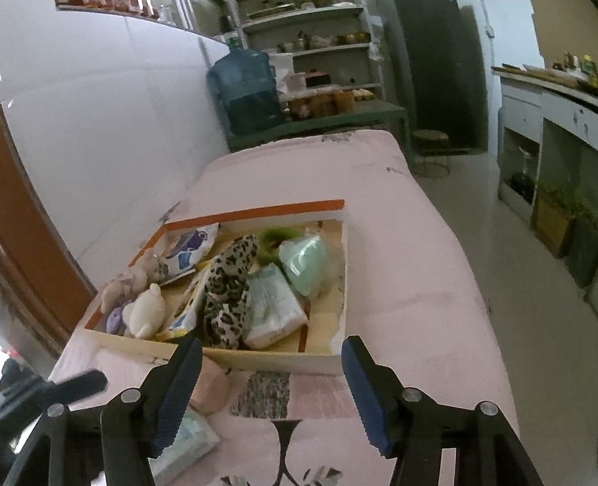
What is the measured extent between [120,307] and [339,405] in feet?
0.84

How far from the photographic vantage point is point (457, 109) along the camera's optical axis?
180.4 cm

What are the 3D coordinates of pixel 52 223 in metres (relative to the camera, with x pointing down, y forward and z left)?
(-0.040, 0.292, 0.366)

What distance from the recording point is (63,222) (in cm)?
31.4

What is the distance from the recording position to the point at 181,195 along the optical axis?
2.337 ft

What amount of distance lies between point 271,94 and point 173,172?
690 mm

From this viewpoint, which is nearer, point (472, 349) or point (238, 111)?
point (472, 349)

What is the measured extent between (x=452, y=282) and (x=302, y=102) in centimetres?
111.3

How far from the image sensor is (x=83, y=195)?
0.36m

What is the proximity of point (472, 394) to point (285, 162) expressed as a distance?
0.60m

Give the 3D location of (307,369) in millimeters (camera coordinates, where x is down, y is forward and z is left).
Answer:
(98, 199, -8)

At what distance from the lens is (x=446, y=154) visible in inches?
78.24

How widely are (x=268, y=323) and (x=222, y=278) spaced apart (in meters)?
0.06

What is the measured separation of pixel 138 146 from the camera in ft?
1.77

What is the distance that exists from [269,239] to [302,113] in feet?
3.27

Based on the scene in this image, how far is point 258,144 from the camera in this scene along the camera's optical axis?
120.1 cm

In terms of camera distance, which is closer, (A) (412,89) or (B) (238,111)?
(B) (238,111)

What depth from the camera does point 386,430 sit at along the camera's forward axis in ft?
0.20

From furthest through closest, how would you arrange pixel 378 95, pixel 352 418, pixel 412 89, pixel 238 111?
pixel 378 95 → pixel 412 89 → pixel 238 111 → pixel 352 418

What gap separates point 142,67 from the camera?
0.55 m

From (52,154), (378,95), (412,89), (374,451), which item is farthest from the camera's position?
(378,95)

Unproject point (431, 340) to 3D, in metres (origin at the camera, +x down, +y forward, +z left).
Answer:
(0.080, 0.207, -0.115)

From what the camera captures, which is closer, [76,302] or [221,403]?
[221,403]
